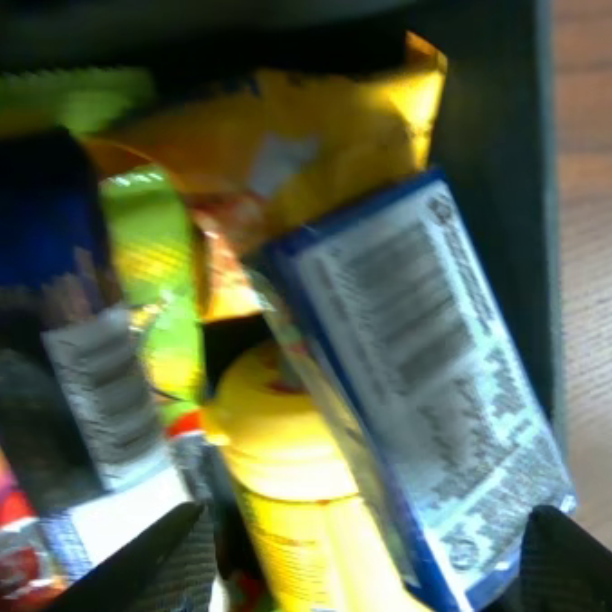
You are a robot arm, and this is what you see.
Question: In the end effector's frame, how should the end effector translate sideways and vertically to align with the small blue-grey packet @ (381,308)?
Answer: To center the small blue-grey packet @ (381,308) on the tool axis, the gripper moves 0.1 in to the right and 1.3 in up.

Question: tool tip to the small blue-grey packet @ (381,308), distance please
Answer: From the fingertips, the distance to the small blue-grey packet @ (381,308) comes to 1.5 in.

